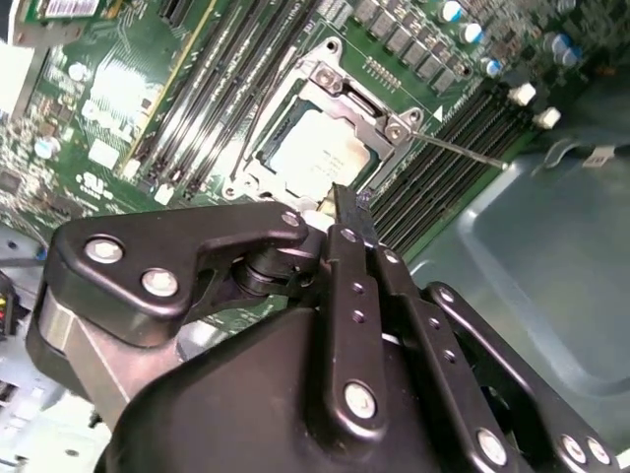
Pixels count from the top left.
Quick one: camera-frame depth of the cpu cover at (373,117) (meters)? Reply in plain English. The cpu cover at (373,117) is at a depth of 0.202 meters.
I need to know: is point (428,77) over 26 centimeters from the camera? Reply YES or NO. NO
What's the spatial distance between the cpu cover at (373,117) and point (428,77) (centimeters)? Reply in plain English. Taking depth into account, the cpu cover at (373,117) and point (428,77) are 3.2 centimeters apart.
